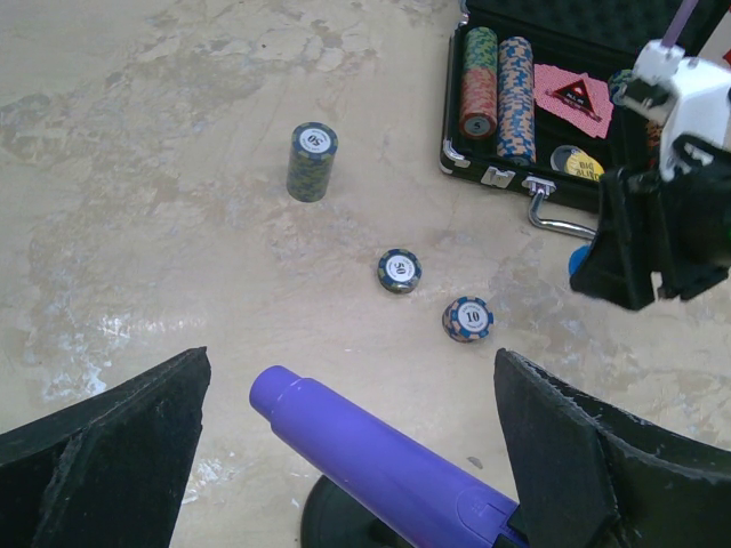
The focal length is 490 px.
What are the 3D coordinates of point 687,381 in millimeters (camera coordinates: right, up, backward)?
(315, -106, -467)

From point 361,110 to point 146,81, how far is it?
0.714ft

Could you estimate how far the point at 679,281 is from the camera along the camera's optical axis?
1.033 ft

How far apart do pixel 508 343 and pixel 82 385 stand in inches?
13.87

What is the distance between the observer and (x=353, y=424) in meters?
0.200

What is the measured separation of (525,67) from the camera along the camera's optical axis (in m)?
0.544

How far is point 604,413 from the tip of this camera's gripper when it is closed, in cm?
7.5

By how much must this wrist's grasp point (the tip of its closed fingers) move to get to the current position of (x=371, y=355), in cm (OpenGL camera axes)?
(1.0, -4.4, -27.0)

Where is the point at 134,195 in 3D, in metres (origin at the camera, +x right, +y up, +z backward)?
(-0.204, 0.069, -0.438)

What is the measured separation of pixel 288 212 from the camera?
46.1 cm

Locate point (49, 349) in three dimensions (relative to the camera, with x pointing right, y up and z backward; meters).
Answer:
(-0.238, -0.057, -0.372)

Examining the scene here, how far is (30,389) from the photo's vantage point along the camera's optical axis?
0.358 metres

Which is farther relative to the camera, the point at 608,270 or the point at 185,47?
the point at 185,47

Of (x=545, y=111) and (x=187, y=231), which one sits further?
(x=545, y=111)

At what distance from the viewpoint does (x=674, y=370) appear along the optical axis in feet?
1.541

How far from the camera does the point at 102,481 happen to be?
0.088 m

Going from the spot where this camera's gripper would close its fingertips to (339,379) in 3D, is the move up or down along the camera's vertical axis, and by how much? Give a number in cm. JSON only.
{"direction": "down", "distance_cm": 6.1}

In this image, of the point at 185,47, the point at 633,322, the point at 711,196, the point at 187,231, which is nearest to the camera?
the point at 711,196

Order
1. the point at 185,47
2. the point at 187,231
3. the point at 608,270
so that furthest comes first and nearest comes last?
the point at 185,47 → the point at 187,231 → the point at 608,270

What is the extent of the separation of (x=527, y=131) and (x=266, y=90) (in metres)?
0.274

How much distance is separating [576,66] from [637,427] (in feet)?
2.004

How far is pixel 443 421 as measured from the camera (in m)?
0.406

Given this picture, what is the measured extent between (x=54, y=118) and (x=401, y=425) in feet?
1.368

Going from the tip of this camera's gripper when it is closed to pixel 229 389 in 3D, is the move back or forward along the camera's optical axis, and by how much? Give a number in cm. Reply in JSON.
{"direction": "forward", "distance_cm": 23.6}

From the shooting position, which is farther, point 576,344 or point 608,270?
point 576,344

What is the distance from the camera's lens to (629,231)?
0.322 meters

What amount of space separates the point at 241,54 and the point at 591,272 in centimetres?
41.9
